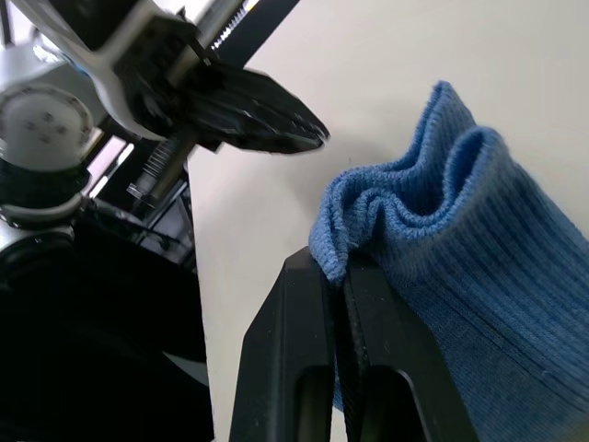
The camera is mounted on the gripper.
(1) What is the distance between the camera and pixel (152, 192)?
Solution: 178 millimeters.
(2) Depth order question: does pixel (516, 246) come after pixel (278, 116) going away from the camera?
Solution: Nope.
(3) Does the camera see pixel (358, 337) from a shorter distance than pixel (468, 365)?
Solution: Yep.
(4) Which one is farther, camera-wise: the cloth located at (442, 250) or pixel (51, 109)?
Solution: Pixel (51, 109).
